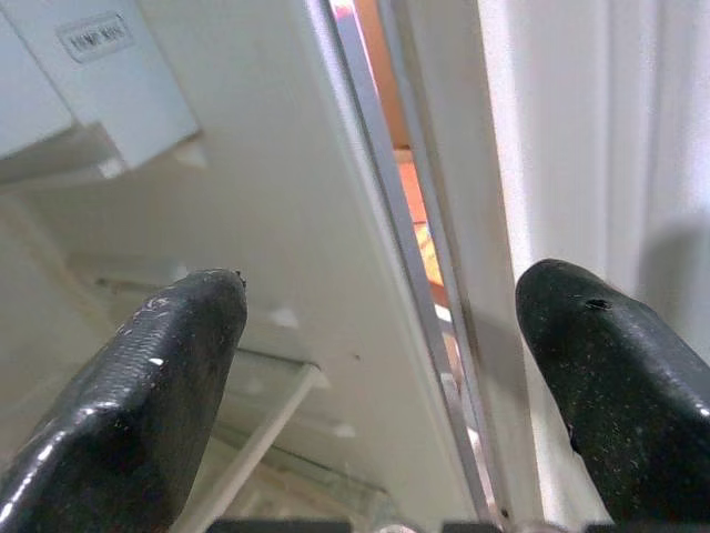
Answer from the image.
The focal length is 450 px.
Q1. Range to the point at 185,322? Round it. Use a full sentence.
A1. Along the camera's viewing axis, the point at 185,322 is 0.07 m out.

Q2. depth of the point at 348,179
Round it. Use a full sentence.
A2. The depth of the point at 348,179 is 0.20 m.

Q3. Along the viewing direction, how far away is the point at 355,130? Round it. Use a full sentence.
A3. The camera sees the point at 355,130 at a depth of 0.19 m.

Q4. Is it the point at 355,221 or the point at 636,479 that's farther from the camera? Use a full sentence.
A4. In terms of distance to the camera, between the point at 355,221 and the point at 636,479 the larger belongs to the point at 355,221.

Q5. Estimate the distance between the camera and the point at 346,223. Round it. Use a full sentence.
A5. Relative to the camera, the point at 346,223 sits at a depth of 0.22 m.

